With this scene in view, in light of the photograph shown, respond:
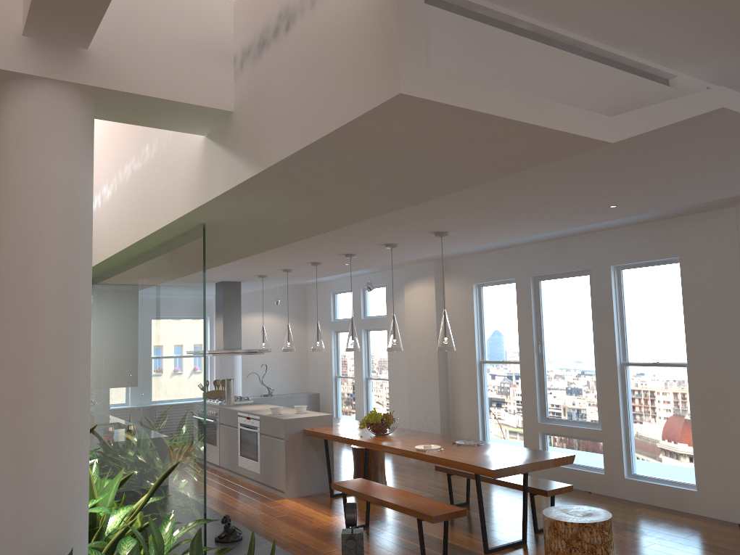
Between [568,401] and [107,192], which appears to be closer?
[107,192]

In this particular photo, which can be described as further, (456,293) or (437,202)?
(456,293)

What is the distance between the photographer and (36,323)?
84.9 inches

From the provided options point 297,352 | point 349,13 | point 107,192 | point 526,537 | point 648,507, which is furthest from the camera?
point 297,352

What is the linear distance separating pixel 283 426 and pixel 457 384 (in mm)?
2634

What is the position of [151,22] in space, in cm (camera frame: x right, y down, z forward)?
(-83, -97, 246)

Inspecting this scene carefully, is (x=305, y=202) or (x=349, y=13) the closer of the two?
(x=349, y=13)

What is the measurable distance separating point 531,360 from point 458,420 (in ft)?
5.04

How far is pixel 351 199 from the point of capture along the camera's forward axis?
2.87 meters

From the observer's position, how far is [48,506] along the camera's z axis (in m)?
2.12

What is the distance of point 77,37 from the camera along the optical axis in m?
2.22

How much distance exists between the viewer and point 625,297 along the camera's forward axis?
6.59 metres

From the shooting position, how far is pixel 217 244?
4.06 m

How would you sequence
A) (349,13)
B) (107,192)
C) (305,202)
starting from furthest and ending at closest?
(107,192) > (305,202) > (349,13)

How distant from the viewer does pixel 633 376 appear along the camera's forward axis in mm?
6433

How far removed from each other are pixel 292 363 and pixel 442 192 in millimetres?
9350

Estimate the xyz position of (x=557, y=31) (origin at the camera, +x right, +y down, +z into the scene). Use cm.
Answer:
(65, -86, 224)

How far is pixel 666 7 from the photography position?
83.9 inches

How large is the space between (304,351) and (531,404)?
5449mm

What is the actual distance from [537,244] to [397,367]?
10.5ft

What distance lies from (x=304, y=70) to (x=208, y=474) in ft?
23.5

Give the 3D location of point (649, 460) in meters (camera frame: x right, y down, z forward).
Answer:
(2.72, 1.78, 6.26)

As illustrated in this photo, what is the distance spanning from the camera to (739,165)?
11.5 ft
